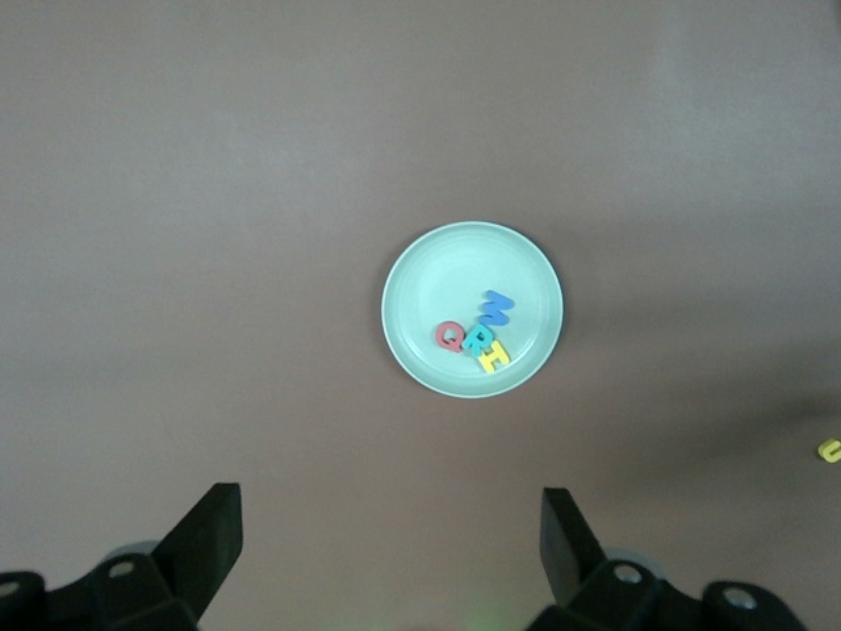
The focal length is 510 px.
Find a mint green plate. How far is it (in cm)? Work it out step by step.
Pixel: (439, 281)
Edges: (381, 310), (563, 310)
Apparent span = 563 - 381 = 182 px
True span: about 20.0 cm
Distance = focal length * true span / apparent span = 510 * 20.0 / 182 = 56.0 cm
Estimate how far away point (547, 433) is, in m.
0.622
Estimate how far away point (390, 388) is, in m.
0.614
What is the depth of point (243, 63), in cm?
53.4
